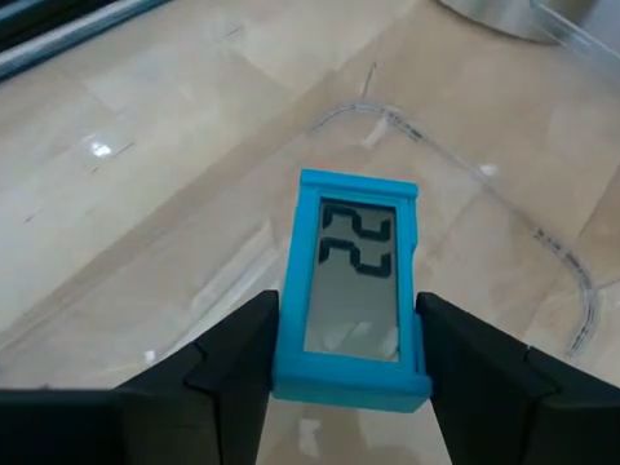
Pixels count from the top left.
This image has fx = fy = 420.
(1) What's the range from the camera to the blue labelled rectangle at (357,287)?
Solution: 4.0 in
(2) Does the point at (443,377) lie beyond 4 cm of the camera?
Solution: yes
